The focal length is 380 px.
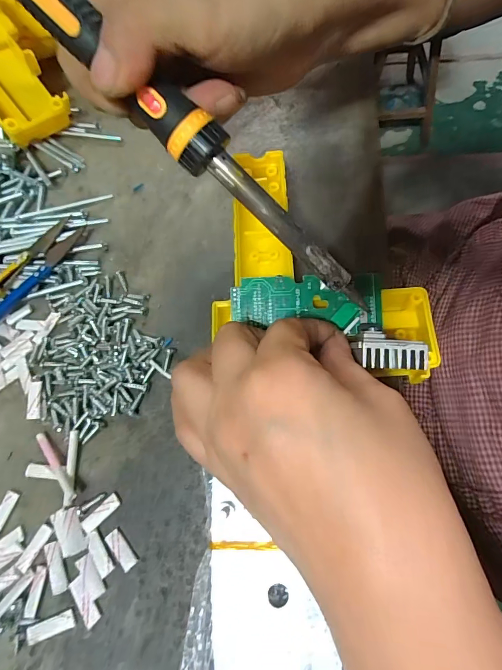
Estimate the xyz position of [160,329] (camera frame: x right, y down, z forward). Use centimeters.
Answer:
(-5.2, -0.6, 24.1)

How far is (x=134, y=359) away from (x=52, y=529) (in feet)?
0.30

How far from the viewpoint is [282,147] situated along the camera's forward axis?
0.28 metres

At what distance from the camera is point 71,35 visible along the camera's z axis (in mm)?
150

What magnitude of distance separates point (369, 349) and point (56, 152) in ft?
0.91

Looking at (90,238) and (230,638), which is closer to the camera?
(230,638)

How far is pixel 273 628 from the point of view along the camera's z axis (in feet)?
0.54

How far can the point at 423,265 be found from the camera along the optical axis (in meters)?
0.39

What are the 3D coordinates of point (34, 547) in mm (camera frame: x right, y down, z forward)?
(-103, 102, 209)

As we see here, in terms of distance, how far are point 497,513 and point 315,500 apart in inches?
10.01

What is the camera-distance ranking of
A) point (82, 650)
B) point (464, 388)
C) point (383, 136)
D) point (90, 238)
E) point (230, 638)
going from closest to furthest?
point (230, 638), point (82, 650), point (90, 238), point (464, 388), point (383, 136)

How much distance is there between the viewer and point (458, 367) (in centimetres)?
31.7

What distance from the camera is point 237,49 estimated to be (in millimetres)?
150

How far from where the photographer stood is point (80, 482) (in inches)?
8.61

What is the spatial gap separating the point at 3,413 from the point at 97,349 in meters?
0.06

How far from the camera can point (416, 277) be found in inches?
15.29

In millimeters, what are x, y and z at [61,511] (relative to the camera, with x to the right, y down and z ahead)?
(-92, 86, 212)

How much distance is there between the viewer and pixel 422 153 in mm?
1224

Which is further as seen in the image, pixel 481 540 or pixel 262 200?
pixel 481 540

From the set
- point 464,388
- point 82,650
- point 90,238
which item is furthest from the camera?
point 464,388

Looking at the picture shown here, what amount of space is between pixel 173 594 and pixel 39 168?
28.4 centimetres

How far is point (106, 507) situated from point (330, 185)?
0.24 meters

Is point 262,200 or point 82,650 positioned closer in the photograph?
point 262,200
